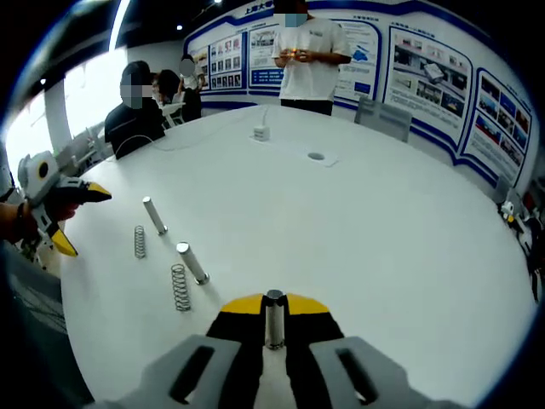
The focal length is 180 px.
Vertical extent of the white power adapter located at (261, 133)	3.9 centimeters.
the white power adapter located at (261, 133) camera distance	45.2 centimeters.
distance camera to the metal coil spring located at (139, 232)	21.2 centimeters.
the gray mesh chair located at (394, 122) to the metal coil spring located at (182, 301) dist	166.8 centimeters.
